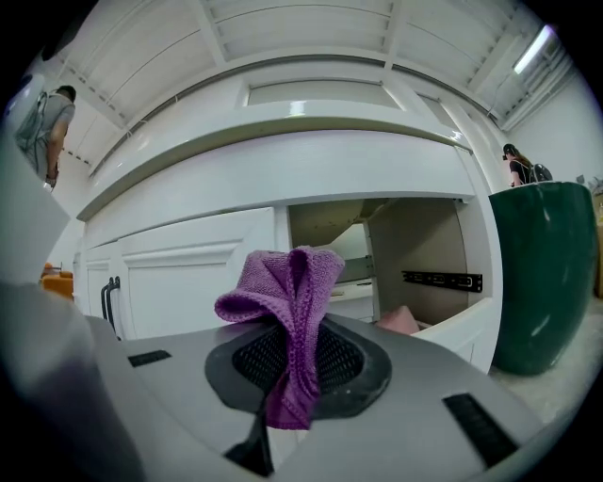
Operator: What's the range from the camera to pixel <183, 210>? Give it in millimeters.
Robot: 133 mm, roughly.
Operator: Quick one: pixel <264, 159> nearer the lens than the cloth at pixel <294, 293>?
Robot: No
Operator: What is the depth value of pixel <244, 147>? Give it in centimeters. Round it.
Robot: The camera is 14 cm from pixel <244, 147>.
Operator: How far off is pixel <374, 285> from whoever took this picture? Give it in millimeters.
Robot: It's about 514 mm away.
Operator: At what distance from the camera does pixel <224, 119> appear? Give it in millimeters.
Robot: Maybe 131 mm.
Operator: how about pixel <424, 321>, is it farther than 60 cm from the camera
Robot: No
